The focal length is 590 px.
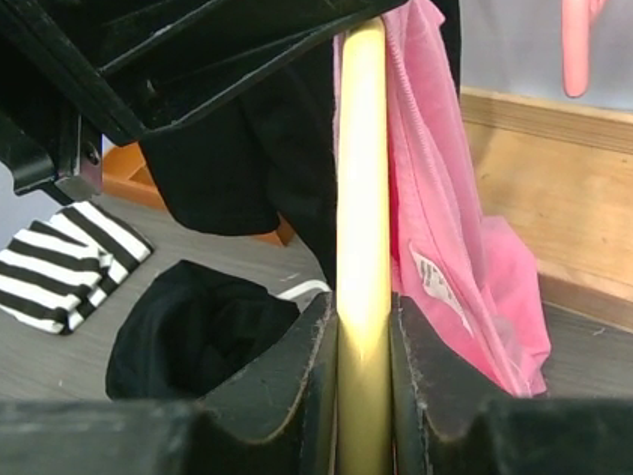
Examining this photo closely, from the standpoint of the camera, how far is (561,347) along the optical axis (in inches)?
21.15

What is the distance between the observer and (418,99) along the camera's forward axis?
20.6cm

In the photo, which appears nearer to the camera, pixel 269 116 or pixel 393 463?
pixel 393 463

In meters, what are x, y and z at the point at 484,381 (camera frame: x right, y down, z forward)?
(0.025, 0.022, 0.087)

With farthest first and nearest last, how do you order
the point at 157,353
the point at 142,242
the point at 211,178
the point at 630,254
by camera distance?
the point at 142,242 → the point at 630,254 → the point at 211,178 → the point at 157,353

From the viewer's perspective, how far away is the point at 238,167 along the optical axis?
45.1cm

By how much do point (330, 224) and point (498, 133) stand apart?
1.119 feet

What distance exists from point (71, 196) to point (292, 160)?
327 millimetres

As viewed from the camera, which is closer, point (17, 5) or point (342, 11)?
point (17, 5)

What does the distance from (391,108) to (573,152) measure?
0.57 m

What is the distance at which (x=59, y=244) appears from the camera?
2.759ft

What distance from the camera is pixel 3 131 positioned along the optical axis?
0.13 m

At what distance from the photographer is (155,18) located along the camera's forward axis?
0.14 meters

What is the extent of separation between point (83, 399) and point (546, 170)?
589 millimetres

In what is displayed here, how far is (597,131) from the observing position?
65.3 centimetres

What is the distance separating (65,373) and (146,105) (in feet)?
2.12

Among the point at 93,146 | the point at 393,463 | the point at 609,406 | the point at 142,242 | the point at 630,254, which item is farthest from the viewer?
the point at 142,242

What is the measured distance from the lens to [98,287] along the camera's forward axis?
2.542 ft

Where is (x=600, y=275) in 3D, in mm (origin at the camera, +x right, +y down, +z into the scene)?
(258, 35, 514)

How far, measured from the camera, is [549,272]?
21.03 inches

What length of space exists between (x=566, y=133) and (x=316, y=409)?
685mm

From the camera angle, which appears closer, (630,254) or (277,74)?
(277,74)

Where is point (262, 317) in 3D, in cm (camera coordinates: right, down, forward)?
(-4.2, 6.3, 47.2)
